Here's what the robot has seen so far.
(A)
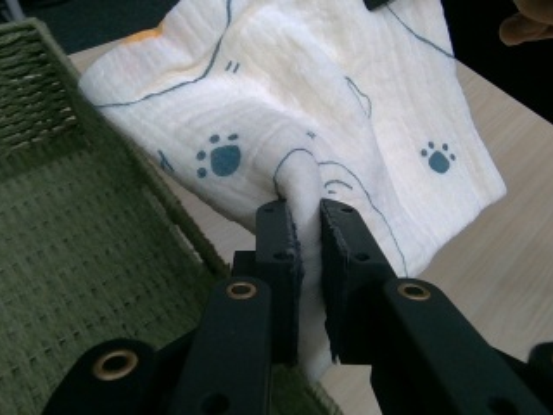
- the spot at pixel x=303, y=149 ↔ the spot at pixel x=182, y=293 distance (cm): 22
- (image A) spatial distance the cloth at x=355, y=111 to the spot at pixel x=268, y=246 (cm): 7
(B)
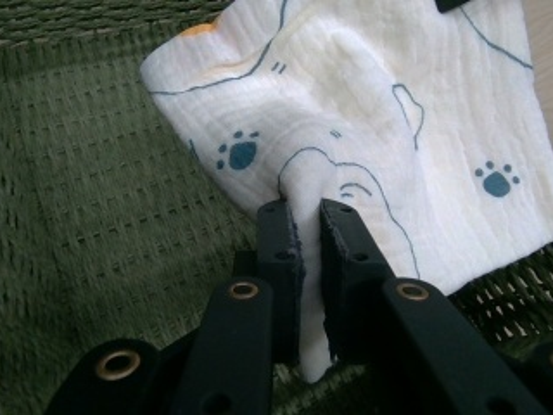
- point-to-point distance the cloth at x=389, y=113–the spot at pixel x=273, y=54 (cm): 4
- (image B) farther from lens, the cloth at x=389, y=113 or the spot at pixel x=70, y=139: spot at pixel x=70, y=139
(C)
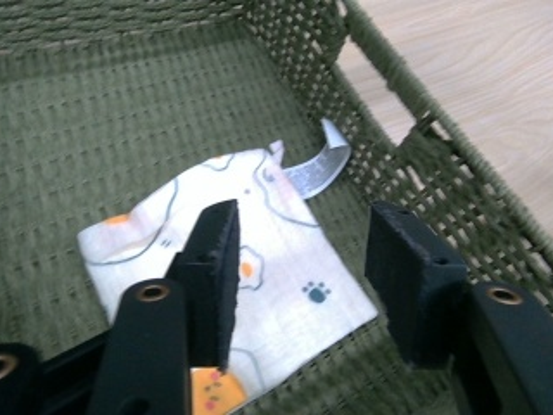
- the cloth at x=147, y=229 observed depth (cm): 24
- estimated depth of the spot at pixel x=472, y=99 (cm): 40
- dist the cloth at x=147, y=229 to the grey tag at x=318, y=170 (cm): 14
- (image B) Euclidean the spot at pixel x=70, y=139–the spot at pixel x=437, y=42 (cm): 27
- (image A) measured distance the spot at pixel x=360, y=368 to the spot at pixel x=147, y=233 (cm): 20
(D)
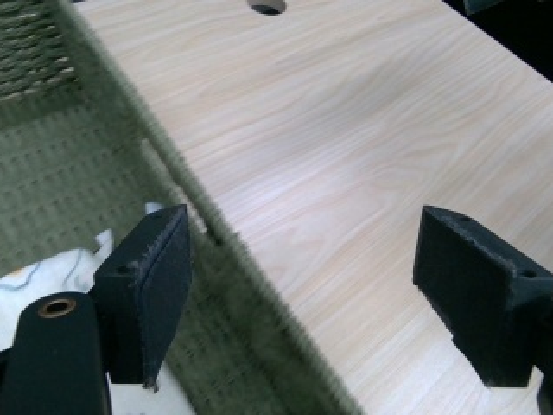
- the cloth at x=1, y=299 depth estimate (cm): 21
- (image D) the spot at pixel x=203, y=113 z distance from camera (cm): 35
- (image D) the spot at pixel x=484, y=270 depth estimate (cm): 7
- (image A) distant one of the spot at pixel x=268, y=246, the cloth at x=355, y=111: cloth at x=355, y=111
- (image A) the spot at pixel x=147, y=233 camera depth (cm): 32
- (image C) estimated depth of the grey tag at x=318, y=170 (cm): 31
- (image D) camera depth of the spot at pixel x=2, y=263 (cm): 25
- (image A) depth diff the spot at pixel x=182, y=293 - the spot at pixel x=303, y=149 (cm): 19
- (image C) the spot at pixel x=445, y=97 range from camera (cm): 39
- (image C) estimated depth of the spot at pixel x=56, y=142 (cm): 28
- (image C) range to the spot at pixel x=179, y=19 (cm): 35
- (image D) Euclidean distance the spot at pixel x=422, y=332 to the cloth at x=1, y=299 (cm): 28
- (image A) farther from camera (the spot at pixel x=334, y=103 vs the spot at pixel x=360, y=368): spot at pixel x=360, y=368
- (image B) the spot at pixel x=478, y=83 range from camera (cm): 15
